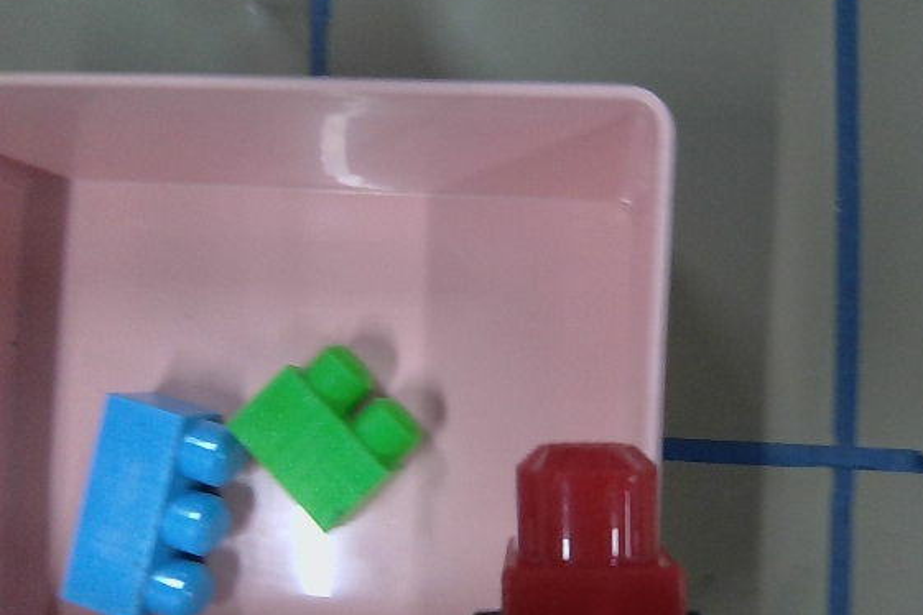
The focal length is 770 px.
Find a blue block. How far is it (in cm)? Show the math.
Position in the image: (155, 515)
Edges: (86, 496), (228, 528)
Span in pixels = sqrt((228 - 86)^2 + (528 - 496)^2) = 146 px
Real span ≈ 6.3 cm
Distance = focal length * real span / span in pixels = 770 * 6.3 / 146 = 33.2 cm
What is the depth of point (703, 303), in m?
0.34
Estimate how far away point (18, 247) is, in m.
0.38
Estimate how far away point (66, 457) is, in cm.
37.6
